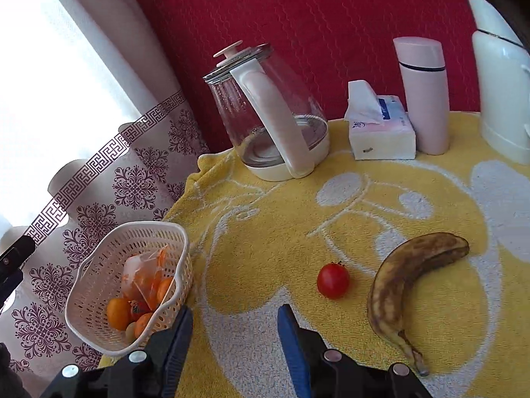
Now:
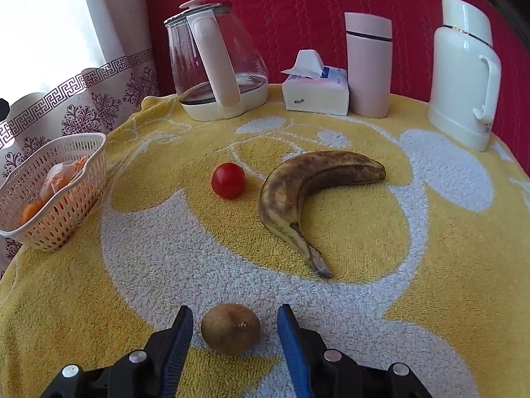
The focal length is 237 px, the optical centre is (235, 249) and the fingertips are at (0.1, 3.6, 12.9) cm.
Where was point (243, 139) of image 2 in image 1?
[331, 217]
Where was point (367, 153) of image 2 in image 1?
[451, 223]
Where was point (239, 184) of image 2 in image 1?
[345, 286]
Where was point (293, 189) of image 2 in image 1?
[398, 295]
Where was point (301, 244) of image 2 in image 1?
[407, 351]
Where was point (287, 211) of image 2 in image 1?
[395, 321]
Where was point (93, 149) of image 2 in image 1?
[170, 238]
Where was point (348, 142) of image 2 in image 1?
[431, 209]
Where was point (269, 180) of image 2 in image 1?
[377, 287]
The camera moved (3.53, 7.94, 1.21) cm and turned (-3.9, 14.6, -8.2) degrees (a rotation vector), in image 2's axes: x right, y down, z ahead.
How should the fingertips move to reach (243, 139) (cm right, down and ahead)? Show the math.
Same point in image 1: (331, 217)
Lens distortion: too large to triangulate
Depth ≈ 24.1 cm
Right of the camera ≈ 0.9 cm
Down from the camera ≈ -12.1 cm
Offset = (right, down, depth) - fingertips = (0.9, -12.1, 24.1) - (0.1, 3.6, 12.9) = (0.8, -15.7, 11.2) cm
Between the fingers? no
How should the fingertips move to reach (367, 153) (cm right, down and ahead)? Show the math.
Same point in image 1: (451, 223)
Lens distortion: too large to triangulate
Depth ≈ 19.2 cm
Right of the camera ≈ 13.0 cm
Down from the camera ≈ -9.4 cm
Offset = (right, down, depth) - fingertips = (13.0, -9.4, 19.2) - (0.1, 3.6, 12.9) = (12.9, -13.0, 6.3) cm
Between the fingers? no
